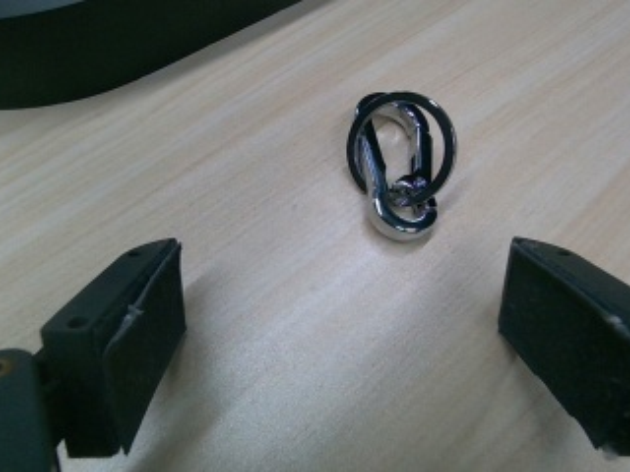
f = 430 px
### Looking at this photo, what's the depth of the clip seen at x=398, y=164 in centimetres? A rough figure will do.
13

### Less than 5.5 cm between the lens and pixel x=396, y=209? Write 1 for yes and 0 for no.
0

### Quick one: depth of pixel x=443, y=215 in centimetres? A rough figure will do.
12

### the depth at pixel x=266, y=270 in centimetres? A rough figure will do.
11

